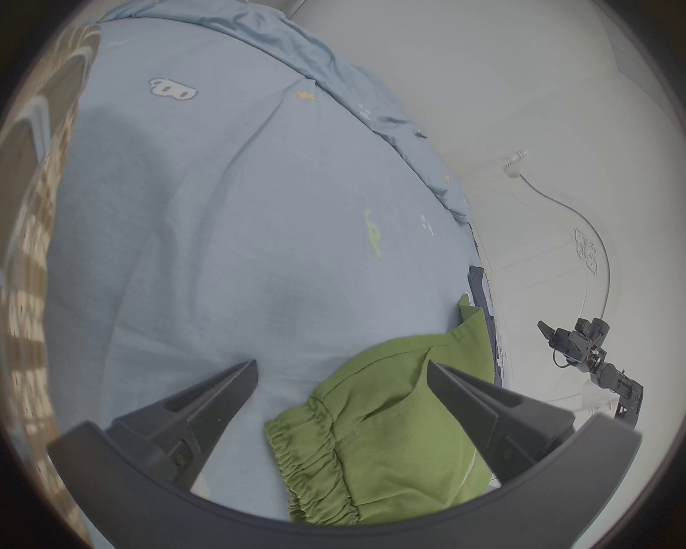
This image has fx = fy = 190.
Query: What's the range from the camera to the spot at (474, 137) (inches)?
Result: Approx. 40.9 in
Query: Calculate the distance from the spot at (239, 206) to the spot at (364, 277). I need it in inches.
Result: Approx. 4.1 in
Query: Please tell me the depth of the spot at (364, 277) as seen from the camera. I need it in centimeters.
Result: Approx. 15.3 cm
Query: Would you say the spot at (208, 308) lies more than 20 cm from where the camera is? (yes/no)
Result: No
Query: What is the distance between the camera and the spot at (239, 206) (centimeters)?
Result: Approx. 9.7 cm
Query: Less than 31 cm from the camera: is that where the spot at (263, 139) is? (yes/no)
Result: Yes
